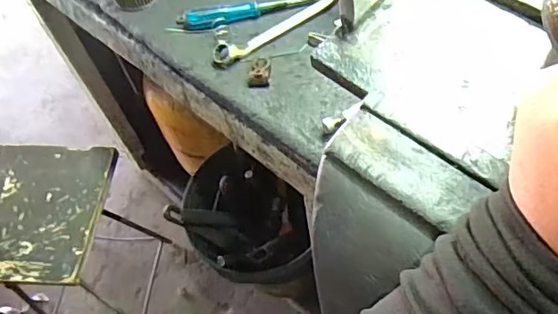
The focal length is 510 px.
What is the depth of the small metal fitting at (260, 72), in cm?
66.2
